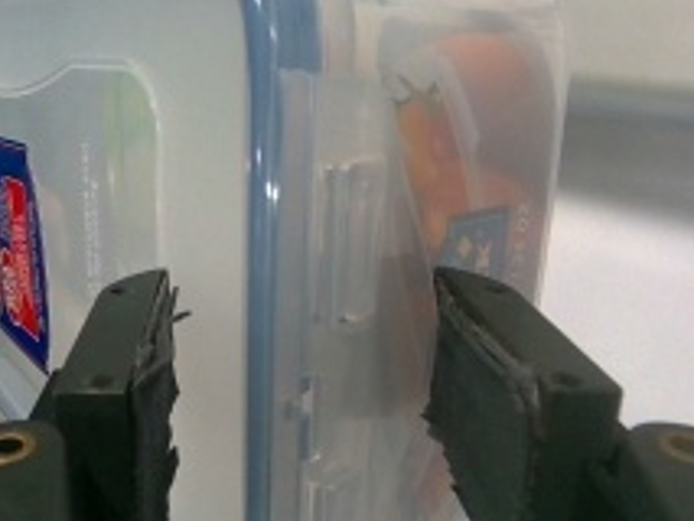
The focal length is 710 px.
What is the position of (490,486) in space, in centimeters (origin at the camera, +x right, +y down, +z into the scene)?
(1.6, 2.5, 8.1)

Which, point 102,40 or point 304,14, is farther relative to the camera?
point 102,40

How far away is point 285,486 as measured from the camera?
88 millimetres

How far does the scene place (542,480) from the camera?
7.3cm

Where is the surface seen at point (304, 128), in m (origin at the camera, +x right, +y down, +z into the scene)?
(-0.005, -0.015, 0.081)

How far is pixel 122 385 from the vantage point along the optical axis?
66mm

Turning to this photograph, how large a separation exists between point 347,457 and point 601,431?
0.112 feet

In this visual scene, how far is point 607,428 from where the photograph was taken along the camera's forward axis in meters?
0.073

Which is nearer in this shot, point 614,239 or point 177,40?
point 177,40

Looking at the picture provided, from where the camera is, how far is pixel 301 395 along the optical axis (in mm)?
86

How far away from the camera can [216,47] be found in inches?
3.47

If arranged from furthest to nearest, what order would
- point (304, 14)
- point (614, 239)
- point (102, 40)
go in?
point (614, 239) → point (102, 40) → point (304, 14)

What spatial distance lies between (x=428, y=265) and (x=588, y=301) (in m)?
0.154

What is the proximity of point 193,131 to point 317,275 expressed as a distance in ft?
0.092

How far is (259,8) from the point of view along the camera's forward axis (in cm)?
8.0

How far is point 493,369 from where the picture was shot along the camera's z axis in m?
0.082

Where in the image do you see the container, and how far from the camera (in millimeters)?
[109, 109], 126 millimeters

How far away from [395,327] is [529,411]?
0.088 feet
